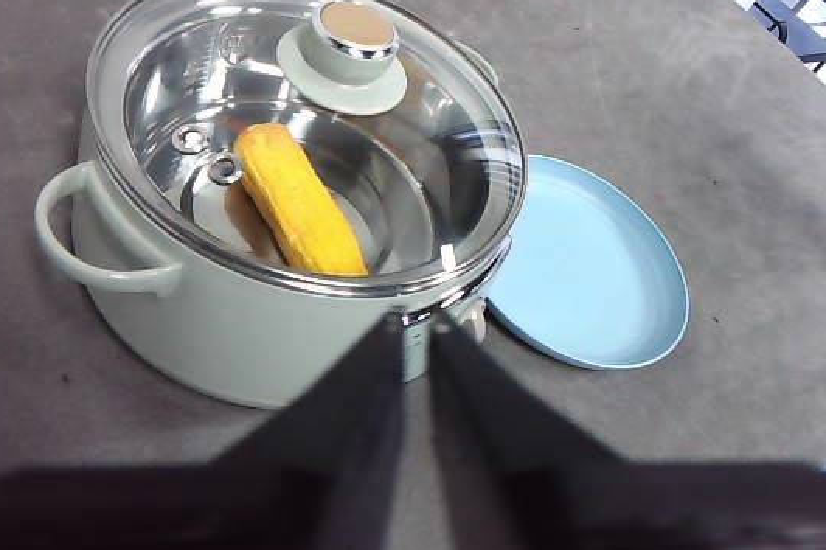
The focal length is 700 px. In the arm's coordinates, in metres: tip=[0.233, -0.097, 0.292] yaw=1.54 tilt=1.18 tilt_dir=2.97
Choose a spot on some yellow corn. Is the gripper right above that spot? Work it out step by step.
Yellow corn: pixel (297, 199)
Going straight down, the gripper lands: below the image
Error right in the image ≈ -0.011 m
Error up in the image ≈ 0.207 m
Image right, in the arm's axes = (cos(yaw), sin(yaw)) = (cos(1.54), sin(1.54)) = (0.031, 1.000)
Image up, in the arm's axes = (-sin(yaw), cos(yaw)) = (-1.000, 0.031)
Move = error right × image right + error up × image up = -0.011 × (0.031, 1.000) + 0.207 × (-1.000, 0.031) = (-0.207, -0.005) m
Target = tip + move = (0.233, -0.097) + (-0.207, -0.005) = (0.026, -0.102) m
Length of the move = √((-0.207)² + (-0.005)²) = 0.207 m
Lined up (within 0.02 m)? 0.207 ≥ 0.02, so no
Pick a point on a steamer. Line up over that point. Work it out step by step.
Steamer: pixel (202, 339)
Going straight down, the gripper lands: below the image
Error right in the image ≈ -0.044 m
Error up in the image ≈ 0.118 m
Image right, in the arm's axes = (cos(yaw), sin(yaw)) = (cos(1.54), sin(1.54)) = (0.031, 1.000)
Image up, in the arm's axes = (-sin(yaw), cos(yaw)) = (-1.000, 0.031)
Move = error right × image right + error up × image up = -0.044 × (0.031, 1.000) + 0.118 × (-1.000, 0.031) = (-0.119, -0.040) m
Target = tip + move = (0.233, -0.097) + (-0.119, -0.040) = (0.114, -0.137) m
Length of the move = √((-0.119)² + (-0.040)²) = 0.126 m
Lined up already (within 0.02 m)? 0.126 ≥ 0.02, so no
